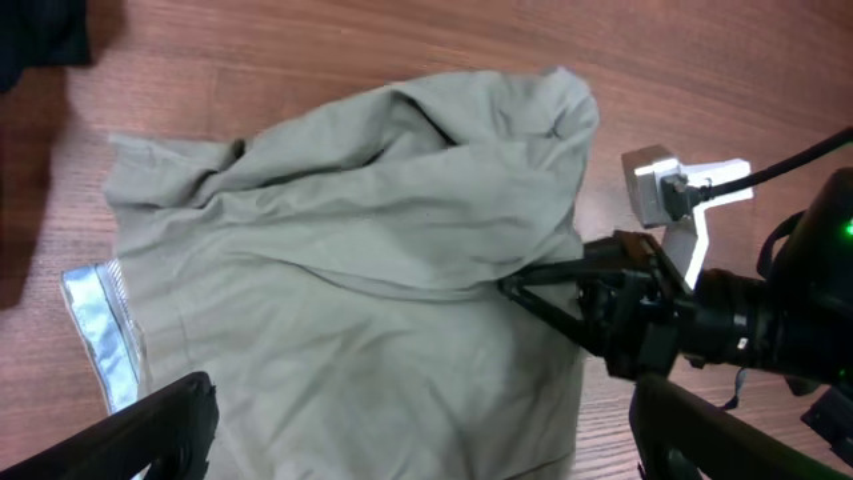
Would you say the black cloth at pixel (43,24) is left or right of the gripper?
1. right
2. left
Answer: 2. left
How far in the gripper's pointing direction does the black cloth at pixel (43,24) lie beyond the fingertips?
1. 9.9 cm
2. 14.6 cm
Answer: 2. 14.6 cm
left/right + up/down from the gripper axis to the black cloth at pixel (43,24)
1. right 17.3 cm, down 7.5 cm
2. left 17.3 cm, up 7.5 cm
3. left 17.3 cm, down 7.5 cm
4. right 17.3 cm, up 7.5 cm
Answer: 2. left 17.3 cm, up 7.5 cm
